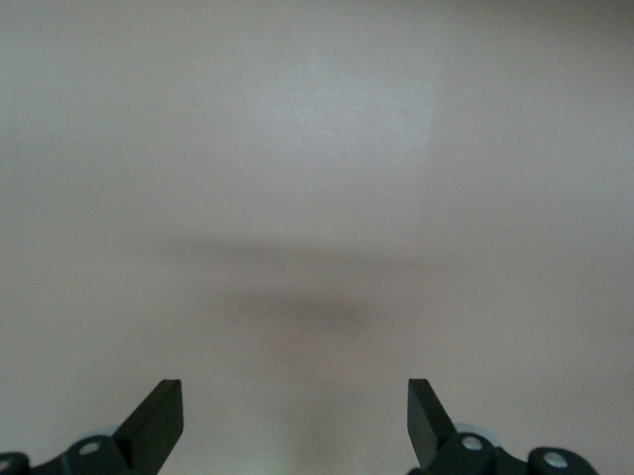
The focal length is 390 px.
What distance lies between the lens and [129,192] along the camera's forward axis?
22.70 inches

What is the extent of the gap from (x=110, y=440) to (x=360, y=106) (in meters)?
0.528

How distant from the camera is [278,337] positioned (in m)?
0.620

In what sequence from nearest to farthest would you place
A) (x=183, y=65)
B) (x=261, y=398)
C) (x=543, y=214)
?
(x=183, y=65)
(x=543, y=214)
(x=261, y=398)

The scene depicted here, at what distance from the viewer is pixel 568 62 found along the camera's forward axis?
544mm

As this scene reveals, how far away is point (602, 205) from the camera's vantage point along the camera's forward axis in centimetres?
58.2

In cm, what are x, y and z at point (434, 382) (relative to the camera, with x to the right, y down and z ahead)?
(19.0, 23.4, 63.4)

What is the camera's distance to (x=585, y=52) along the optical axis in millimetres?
542

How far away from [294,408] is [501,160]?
51.4 centimetres

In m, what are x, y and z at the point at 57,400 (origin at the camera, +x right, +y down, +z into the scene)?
(-0.440, 0.267, 0.639)

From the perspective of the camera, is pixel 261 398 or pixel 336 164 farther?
pixel 261 398

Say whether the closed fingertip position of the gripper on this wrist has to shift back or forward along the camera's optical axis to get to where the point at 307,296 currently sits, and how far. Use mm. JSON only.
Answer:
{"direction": "forward", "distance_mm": 443}

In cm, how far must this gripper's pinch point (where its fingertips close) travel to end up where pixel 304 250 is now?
43.2

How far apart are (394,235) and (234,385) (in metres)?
0.360

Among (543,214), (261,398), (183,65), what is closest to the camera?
(183,65)

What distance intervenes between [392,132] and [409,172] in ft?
0.212

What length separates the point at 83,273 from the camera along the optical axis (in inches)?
23.59

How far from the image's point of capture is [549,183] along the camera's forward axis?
0.575 m

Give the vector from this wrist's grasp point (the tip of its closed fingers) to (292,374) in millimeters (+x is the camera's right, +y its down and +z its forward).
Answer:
(-35, 157, 467)

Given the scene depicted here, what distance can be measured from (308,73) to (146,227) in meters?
0.334

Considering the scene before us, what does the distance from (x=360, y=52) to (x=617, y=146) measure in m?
0.407

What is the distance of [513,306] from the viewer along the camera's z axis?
611mm

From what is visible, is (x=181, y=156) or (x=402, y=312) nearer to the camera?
(x=181, y=156)

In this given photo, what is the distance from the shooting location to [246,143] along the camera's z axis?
1.851 feet

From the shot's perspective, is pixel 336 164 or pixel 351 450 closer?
pixel 336 164

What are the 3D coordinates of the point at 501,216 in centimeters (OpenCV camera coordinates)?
(27.8, -3.9, 58.5)

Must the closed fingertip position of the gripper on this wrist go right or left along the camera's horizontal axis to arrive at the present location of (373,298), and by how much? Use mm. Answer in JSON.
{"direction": "right", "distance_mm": 95}
